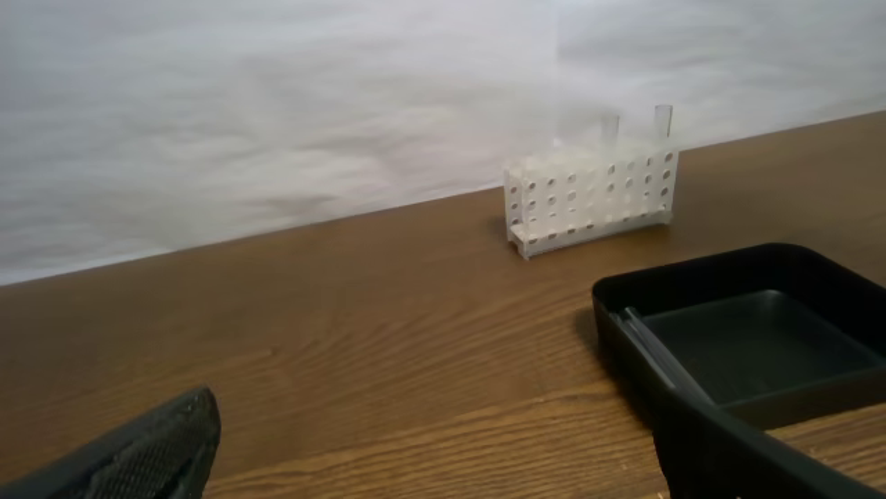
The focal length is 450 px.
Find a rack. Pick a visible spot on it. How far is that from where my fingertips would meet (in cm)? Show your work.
Where the fingertips would meet: pixel (434, 417), depth: about 9.6 cm
Rack: pixel (593, 201), depth: about 46.6 cm
Forward = object depth - fingertip depth = 46.6 - 9.6 = 37.0 cm
Right of the fingertips: about 16.6 cm
Down from the fingertips: about -8.7 cm
Total distance = sqrt(forward^2 + right^2 + down^2) = sqrt(37.0^2 + 16.6^2 + (-8.7)^2) = 41.5 cm
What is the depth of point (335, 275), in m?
0.505
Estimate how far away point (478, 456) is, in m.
0.285
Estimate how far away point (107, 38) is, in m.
0.497
